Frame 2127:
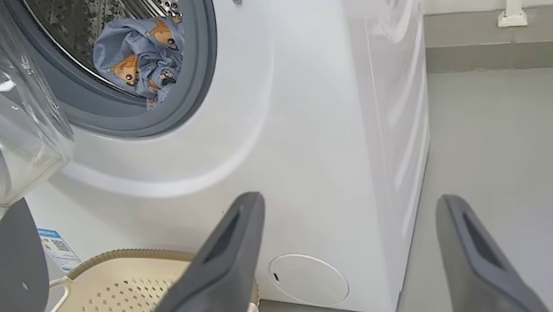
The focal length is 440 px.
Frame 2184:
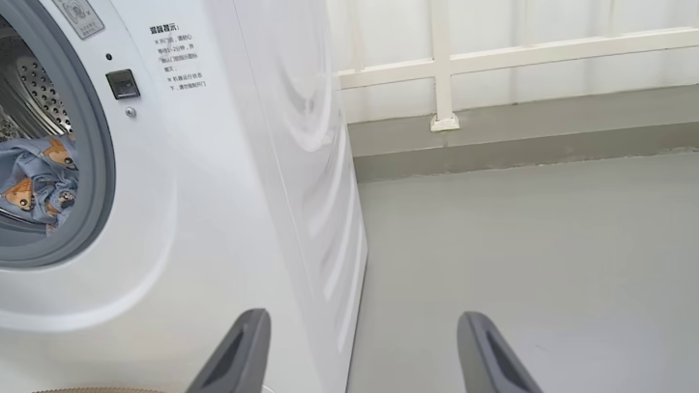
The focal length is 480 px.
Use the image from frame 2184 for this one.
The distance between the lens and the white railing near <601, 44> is 42 inches.
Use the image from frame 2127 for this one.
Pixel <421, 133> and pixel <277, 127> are 14 inches apart.
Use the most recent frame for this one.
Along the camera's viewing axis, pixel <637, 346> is 23 inches out.
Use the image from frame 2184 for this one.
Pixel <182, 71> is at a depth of 14 inches.
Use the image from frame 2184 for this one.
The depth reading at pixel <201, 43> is 13 inches.
